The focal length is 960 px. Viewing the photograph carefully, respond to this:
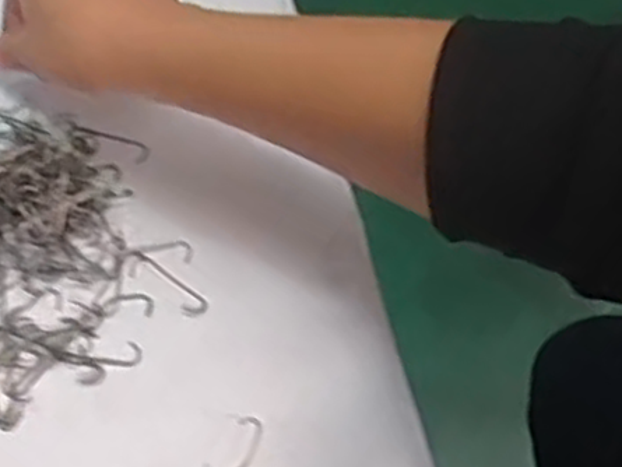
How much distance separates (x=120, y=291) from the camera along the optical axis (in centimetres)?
43.1

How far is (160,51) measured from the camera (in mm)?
367

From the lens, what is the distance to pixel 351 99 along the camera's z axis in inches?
13.20

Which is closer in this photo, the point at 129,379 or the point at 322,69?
the point at 322,69

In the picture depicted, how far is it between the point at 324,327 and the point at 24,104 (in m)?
0.191

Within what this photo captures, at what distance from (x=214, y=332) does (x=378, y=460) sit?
9.1cm

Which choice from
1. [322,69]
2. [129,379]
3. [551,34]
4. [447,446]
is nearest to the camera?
[551,34]

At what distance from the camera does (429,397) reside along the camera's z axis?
1178 mm

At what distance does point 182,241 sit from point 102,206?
42 mm

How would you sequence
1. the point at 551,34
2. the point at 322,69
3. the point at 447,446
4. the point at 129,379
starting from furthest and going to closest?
the point at 447,446 → the point at 129,379 → the point at 322,69 → the point at 551,34

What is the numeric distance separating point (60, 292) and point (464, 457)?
831 millimetres

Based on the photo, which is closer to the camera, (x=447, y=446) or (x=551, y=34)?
(x=551, y=34)

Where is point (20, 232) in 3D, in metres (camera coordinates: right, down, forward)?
(-0.133, -0.001, 0.434)

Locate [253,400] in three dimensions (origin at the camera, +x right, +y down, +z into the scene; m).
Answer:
(-0.025, 0.072, 0.410)

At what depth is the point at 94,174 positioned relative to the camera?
0.453m

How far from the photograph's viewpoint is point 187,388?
41.3 cm

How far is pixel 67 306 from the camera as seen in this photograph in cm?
42.7

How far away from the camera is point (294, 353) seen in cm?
42.0

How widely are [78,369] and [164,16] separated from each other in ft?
0.510

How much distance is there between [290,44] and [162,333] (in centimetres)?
14.6

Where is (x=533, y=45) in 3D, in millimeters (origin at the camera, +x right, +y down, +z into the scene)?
(68, -58, 306)

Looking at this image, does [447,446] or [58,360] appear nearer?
[58,360]

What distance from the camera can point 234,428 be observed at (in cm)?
40.4
